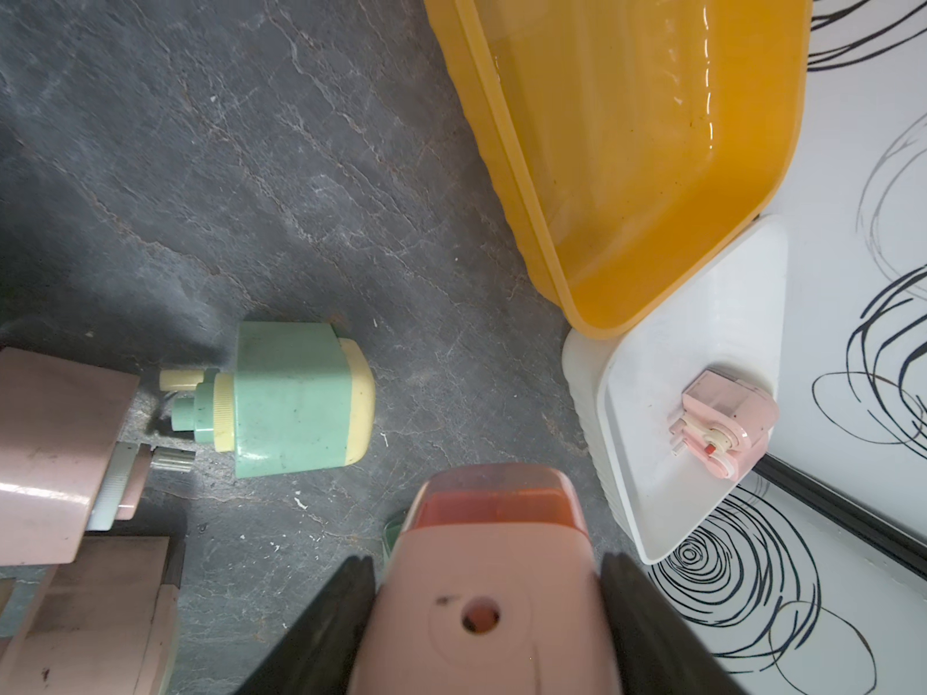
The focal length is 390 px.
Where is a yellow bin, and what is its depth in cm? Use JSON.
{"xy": [632, 105], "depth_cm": 30.0}
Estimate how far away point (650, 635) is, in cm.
6.9
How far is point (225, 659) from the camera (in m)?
0.31
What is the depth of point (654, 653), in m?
0.07
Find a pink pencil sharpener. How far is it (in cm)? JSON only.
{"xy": [725, 423], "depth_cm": 45.3}
